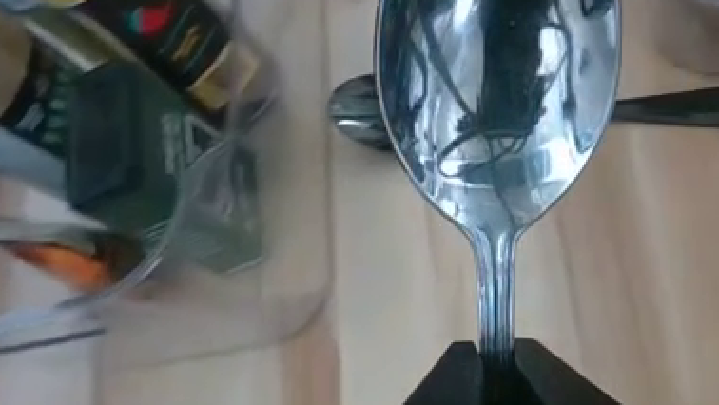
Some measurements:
Q1. Based on this photo, what's the distance between the point at (546, 25) and the metal spoon at pixel (495, 56)? In mm, please.
A1. Straight line: 9 mm.

Q2. Find the depth of the point at (584, 37). In mm, please.
A2. The depth is 95 mm.

Q3. I want the one farther from the camera, the metal spoon at pixel (495, 56) or the point at (94, 333).
A3. The point at (94, 333) is more distant.

Q4. Compared with the point at (546, 25), is the point at (350, 267) farther from the camera?
A4. Yes.

Q5. Which is farther from the spot the photo was taken from, the point at (520, 194) or the point at (155, 307)?
A5. The point at (155, 307) is further away.

Q6. How far does the point at (660, 210) lie from the point of view of this shot? In mm, please.
A6. Close to 222 mm.

Q7. what's the real distance the point at (350, 267) to the point at (94, 333)
In mm, please.
A7. The distance is about 140 mm.

